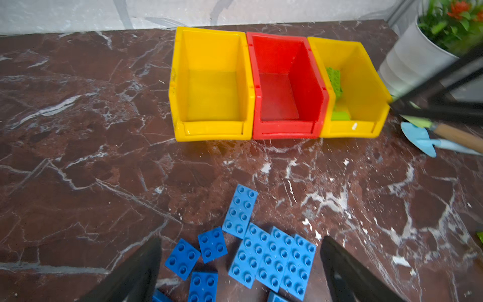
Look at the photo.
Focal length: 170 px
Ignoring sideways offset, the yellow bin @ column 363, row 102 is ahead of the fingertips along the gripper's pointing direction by 11 inches.
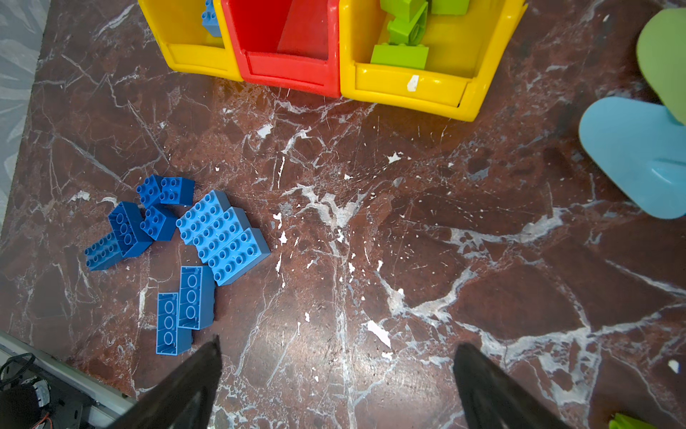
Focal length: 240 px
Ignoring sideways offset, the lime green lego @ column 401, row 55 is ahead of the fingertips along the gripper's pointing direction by 7 inches.
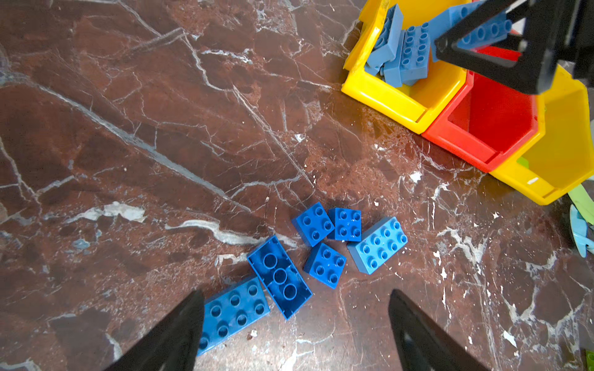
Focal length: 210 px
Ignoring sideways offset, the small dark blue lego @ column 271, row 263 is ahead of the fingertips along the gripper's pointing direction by 3 inches.
